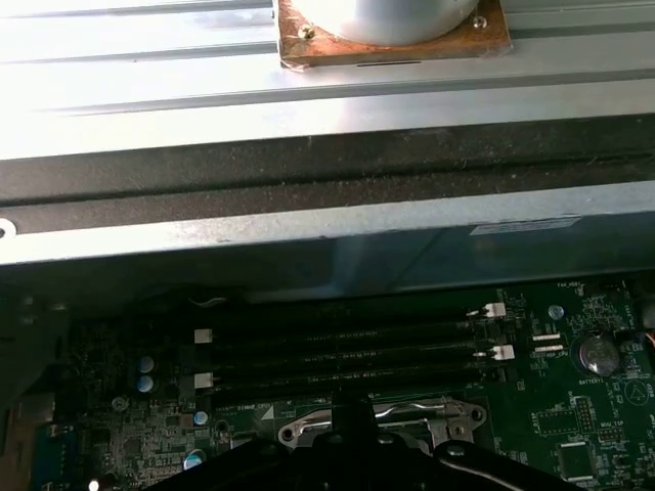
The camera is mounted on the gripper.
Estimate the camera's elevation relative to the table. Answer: 23.3 cm
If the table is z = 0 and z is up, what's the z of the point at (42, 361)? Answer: 7.0 cm
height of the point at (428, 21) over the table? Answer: 2.1 cm
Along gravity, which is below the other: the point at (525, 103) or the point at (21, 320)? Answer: the point at (525, 103)
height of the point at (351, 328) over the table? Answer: 2.1 cm
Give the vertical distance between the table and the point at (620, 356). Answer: 1.7 cm
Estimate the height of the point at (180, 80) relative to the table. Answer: 0.0 cm
